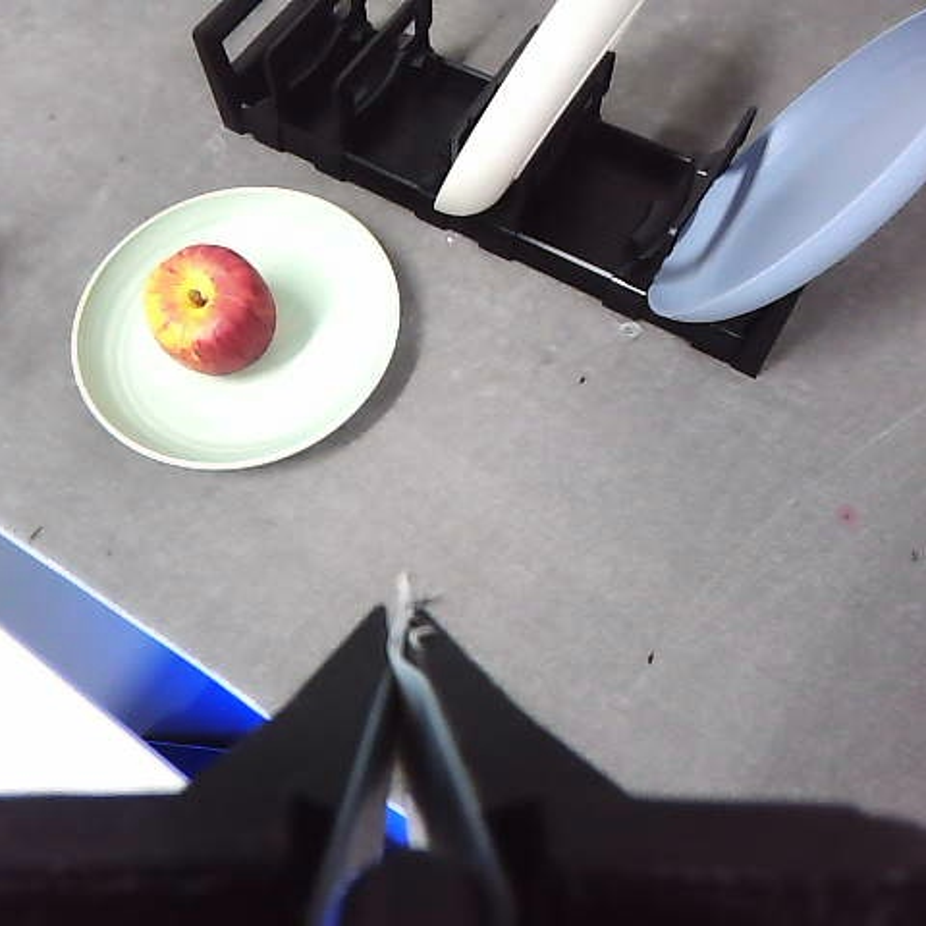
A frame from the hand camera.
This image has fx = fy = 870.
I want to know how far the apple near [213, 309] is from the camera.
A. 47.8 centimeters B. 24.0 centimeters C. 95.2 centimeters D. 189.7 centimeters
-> A. 47.8 centimeters
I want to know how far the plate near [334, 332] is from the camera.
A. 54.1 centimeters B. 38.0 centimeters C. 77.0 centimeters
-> A. 54.1 centimeters
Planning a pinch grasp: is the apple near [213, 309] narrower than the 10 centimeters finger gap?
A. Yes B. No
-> A. Yes
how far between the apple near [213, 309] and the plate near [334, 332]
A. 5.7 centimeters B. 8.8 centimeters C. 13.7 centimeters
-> B. 8.8 centimeters
